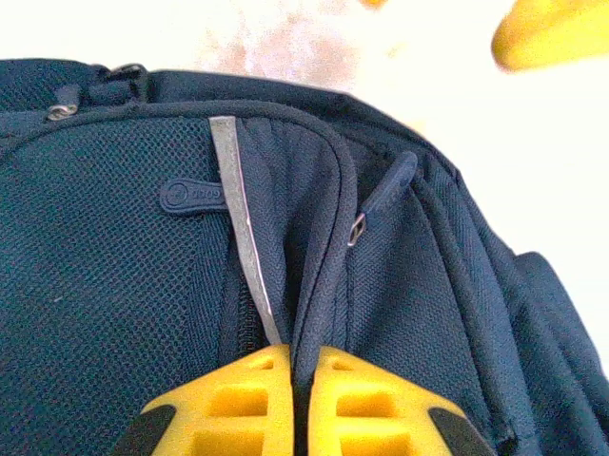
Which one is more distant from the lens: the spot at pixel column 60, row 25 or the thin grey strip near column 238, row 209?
The spot at pixel column 60, row 25
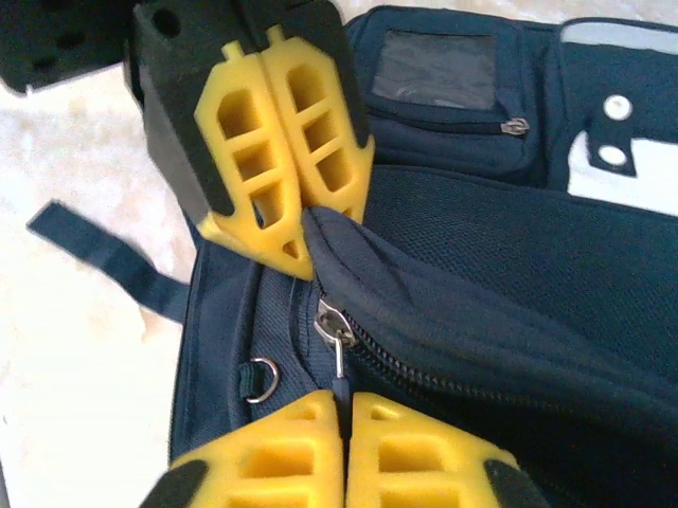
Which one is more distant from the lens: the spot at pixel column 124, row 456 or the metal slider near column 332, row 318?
The spot at pixel column 124, row 456
